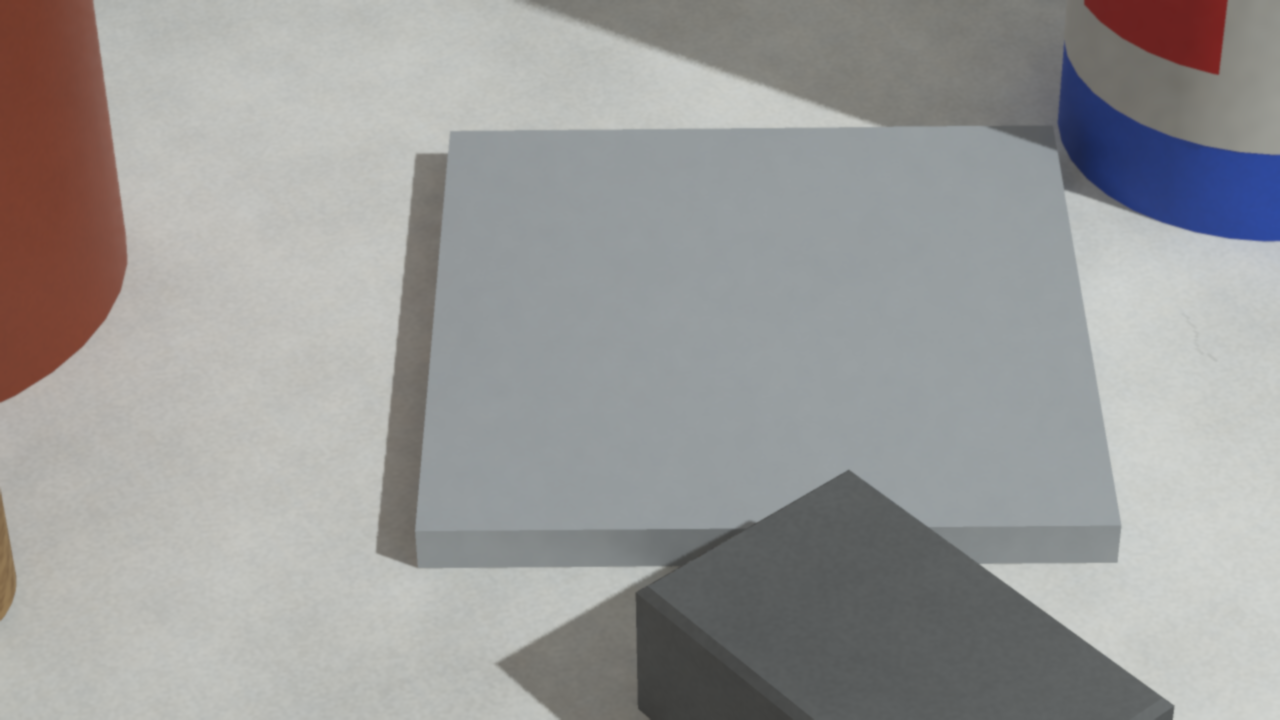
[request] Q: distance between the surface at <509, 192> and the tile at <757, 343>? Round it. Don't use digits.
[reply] five centimetres
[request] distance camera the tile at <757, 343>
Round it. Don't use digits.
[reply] forty-three centimetres
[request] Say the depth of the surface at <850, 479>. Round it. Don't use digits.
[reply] thirty-eight centimetres
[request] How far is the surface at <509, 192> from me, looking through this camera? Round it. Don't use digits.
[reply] forty-six centimetres
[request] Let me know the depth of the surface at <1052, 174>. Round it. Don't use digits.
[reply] forty-six centimetres
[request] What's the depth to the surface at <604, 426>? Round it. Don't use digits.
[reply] forty-one centimetres
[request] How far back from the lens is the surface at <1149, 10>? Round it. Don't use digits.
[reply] forty-four centimetres
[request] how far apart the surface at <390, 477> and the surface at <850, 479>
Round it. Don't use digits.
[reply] seven centimetres
